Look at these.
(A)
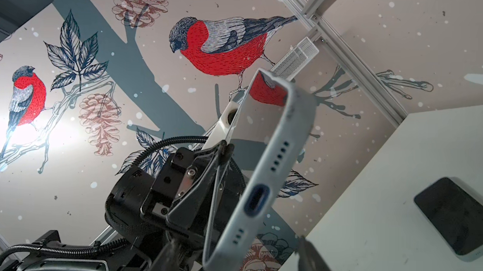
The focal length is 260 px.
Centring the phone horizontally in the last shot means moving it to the left.
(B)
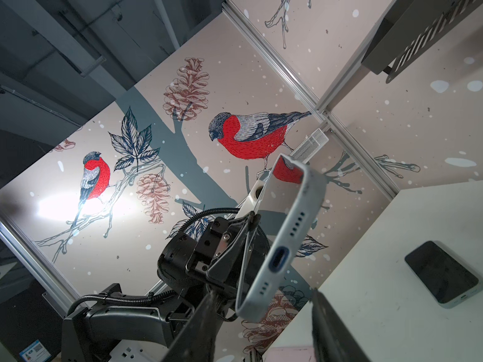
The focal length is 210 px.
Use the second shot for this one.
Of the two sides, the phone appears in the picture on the right.
